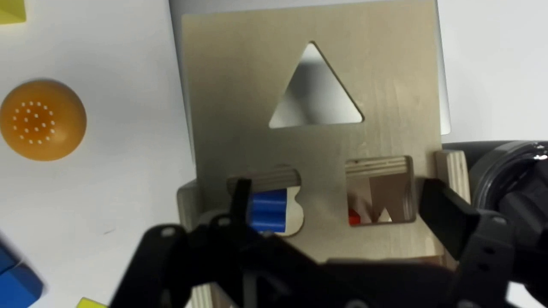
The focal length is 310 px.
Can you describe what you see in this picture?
I see a wooden box with shaped cutouts in its top panel, seen past a black gripper, with colorful objects around it on a white surface.
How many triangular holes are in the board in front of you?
One triangular hole.
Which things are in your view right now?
A wooden box with cutouts, an orange dome with white dots, blue and yellow pieces, and black gripper parts.
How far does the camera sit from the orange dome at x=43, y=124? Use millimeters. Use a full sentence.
Relative to the camera, the orange dome at x=43, y=124 sits at a depth of 260 millimetres.
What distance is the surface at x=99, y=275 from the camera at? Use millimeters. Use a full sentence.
The z-distance from the camera to the surface at x=99, y=275 is 285 millimetres.
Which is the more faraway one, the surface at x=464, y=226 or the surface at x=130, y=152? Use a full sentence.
Of the surface at x=464, y=226 and the surface at x=130, y=152, the one farther from the camera is the surface at x=130, y=152.
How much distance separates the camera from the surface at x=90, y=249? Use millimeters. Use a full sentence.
The surface at x=90, y=249 appears at a camera distance of 283 millimetres.
